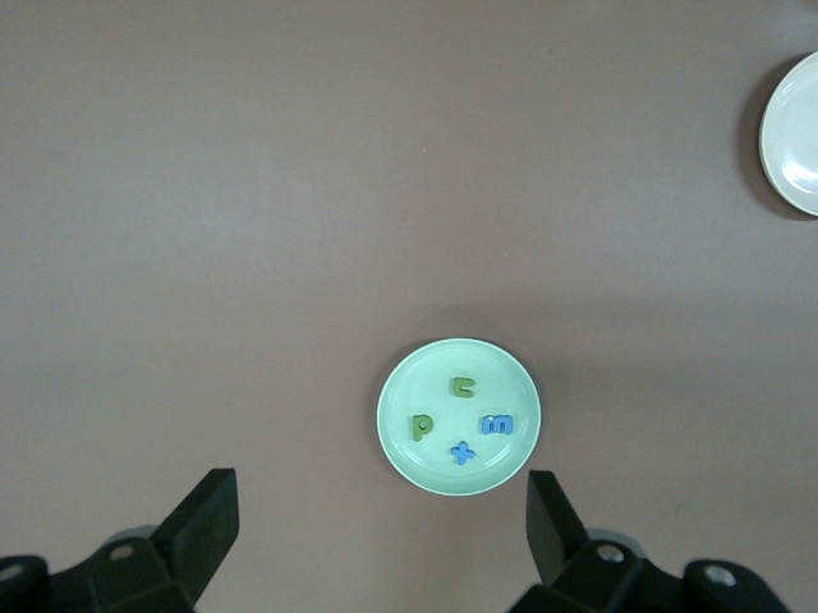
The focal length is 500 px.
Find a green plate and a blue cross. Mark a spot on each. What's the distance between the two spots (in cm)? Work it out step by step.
Green plate: at (409, 385), depth ≈ 61.6 cm
Blue cross: at (463, 450), depth ≈ 62.1 cm
Gap in the image plane ≈ 10.7 cm
Depth gap = 62.1 - 61.6 = 0.5 cm
Straight-line distance = √(gap in the image plane² + depth gap²) = √(10.7² + 0.5²) = 10.7 cm
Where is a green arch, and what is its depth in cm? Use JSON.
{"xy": [463, 387], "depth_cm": 61.5}
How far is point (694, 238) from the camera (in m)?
0.612
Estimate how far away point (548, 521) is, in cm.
12.5
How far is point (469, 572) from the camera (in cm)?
65.5
